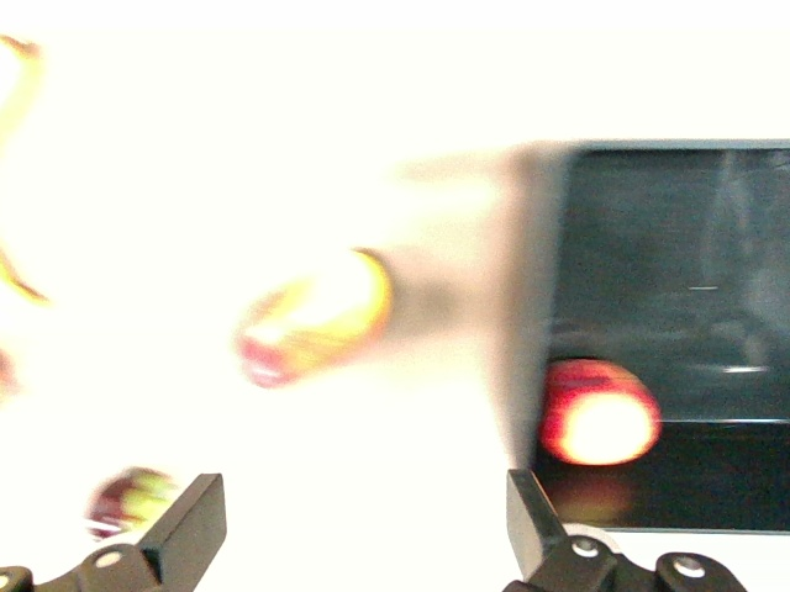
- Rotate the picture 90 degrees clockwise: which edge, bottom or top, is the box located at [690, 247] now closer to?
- bottom
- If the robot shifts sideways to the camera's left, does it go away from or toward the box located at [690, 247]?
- away from
